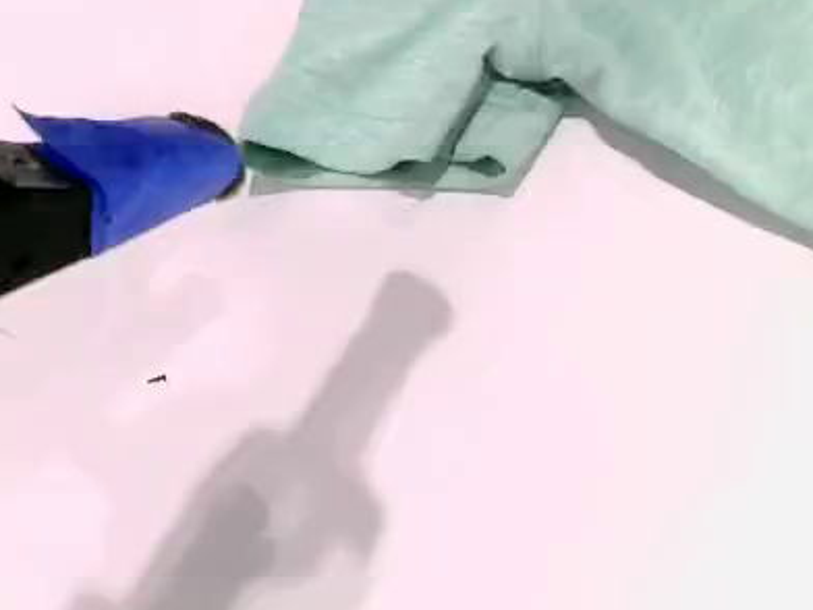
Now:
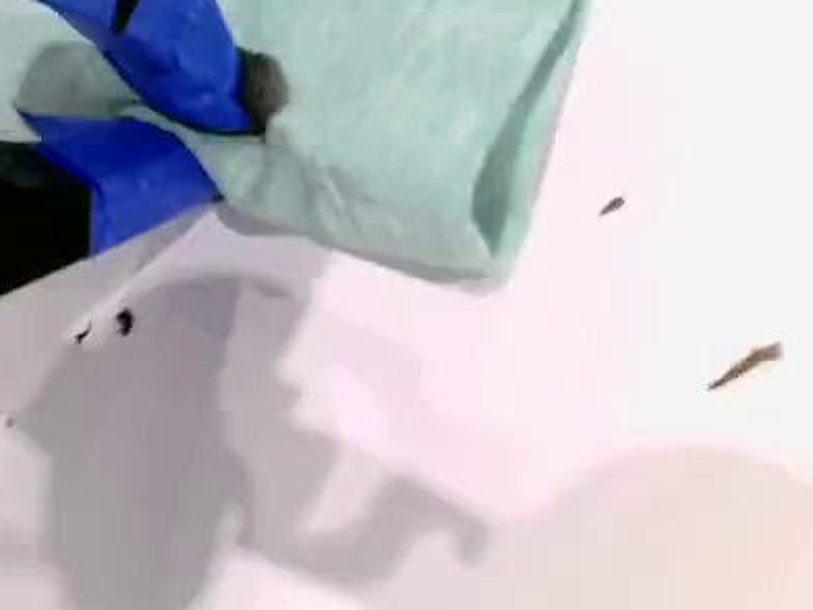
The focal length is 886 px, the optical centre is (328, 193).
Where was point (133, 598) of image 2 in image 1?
out of view
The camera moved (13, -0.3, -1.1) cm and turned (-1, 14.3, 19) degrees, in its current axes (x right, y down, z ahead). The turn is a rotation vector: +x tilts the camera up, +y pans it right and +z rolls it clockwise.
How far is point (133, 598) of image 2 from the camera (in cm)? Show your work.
Match in image 1: out of view, so can't triangulate
Depth by eye ≈ 11.7 cm
